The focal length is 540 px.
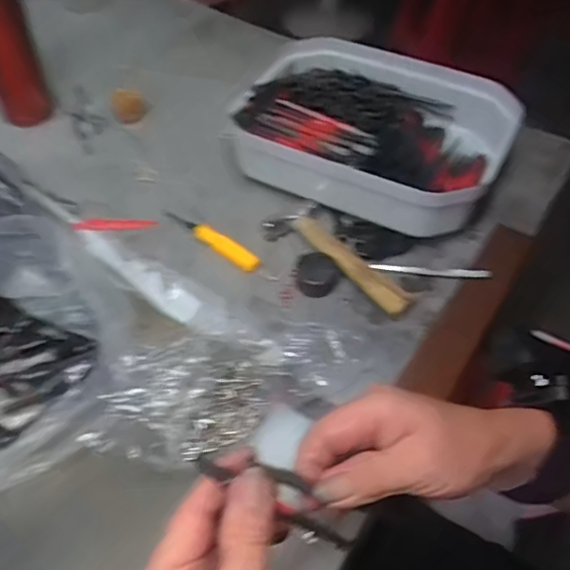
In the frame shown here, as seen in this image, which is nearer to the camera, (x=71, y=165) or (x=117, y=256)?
(x=117, y=256)

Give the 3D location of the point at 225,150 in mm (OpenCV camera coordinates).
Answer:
(-66, -149, 594)

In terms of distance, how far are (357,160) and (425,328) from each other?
17.7cm

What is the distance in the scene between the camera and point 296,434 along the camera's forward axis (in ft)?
1.274

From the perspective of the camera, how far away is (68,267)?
41.0 cm

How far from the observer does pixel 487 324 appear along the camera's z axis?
46.4cm

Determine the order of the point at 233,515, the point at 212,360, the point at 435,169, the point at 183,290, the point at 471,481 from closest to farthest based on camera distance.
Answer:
the point at 233,515, the point at 471,481, the point at 212,360, the point at 183,290, the point at 435,169

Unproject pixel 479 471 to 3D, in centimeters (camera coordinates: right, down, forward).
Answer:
(9.5, 9.1, 26.3)

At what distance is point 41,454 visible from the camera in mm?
357

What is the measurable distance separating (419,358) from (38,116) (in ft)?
1.631

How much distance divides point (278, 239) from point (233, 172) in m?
0.112

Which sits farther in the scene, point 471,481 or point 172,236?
point 172,236

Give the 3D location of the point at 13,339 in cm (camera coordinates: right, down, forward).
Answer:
(-21.6, 4.3, 42.7)

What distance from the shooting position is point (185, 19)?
0.828 metres

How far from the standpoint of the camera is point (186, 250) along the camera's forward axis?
51.3cm

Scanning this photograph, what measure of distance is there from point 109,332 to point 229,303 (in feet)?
0.349

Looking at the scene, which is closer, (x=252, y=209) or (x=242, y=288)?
(x=242, y=288)

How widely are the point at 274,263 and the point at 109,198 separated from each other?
0.218 meters

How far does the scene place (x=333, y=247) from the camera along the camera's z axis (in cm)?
49.9

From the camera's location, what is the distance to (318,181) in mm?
517

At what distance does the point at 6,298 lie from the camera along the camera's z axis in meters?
0.428

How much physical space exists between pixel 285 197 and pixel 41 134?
297 mm

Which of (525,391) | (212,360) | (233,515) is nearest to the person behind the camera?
(233,515)
